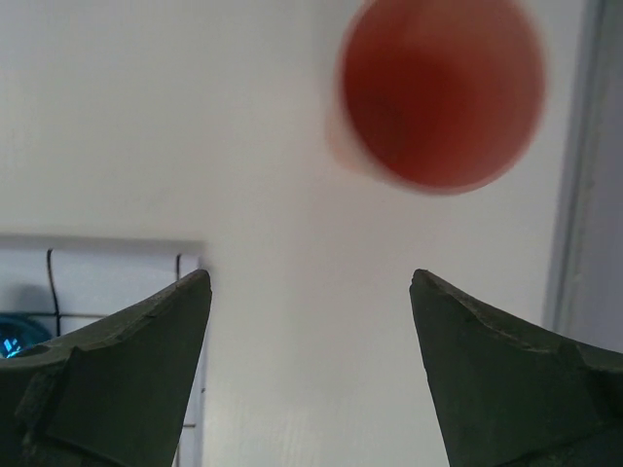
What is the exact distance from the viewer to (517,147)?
0.513ft

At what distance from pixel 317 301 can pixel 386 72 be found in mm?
164

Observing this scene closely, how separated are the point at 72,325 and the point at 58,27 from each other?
0.20m

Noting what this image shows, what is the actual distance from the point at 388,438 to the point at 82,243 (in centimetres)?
27.3

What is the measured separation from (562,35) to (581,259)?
188 mm

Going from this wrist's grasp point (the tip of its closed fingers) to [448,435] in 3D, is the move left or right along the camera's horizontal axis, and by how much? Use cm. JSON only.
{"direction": "right", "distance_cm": 4.1}

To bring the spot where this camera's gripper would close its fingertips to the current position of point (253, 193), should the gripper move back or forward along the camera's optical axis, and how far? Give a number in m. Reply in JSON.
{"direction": "forward", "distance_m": 0.119}

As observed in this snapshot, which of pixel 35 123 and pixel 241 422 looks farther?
pixel 241 422

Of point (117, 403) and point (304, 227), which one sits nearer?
point (117, 403)

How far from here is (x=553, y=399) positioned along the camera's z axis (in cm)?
6.2

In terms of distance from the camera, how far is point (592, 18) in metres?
0.30

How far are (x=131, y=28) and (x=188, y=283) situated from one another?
21.1 centimetres

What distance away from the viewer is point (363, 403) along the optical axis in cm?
29.7

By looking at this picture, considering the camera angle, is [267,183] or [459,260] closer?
[267,183]

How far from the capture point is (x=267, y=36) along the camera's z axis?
259 mm

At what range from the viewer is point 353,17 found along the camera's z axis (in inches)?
10.40

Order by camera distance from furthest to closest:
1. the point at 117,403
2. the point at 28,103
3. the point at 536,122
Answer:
1. the point at 28,103
2. the point at 536,122
3. the point at 117,403

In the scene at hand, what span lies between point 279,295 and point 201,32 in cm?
18.9

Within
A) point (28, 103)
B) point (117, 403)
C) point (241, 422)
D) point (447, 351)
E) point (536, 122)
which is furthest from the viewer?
point (241, 422)

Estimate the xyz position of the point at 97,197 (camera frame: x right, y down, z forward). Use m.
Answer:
(-0.147, -0.024, 0.256)

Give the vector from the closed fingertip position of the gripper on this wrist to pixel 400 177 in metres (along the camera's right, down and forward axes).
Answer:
(0.036, -0.039, 0.001)

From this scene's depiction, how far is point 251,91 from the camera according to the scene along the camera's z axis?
26.1 centimetres

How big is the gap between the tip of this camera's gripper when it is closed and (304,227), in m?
0.13

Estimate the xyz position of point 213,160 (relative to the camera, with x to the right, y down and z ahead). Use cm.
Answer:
(-7.0, -5.1, 26.3)

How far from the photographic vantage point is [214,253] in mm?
270

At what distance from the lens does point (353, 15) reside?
264 millimetres

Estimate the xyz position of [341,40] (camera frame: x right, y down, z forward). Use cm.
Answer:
(1.9, -13.5, 26.5)
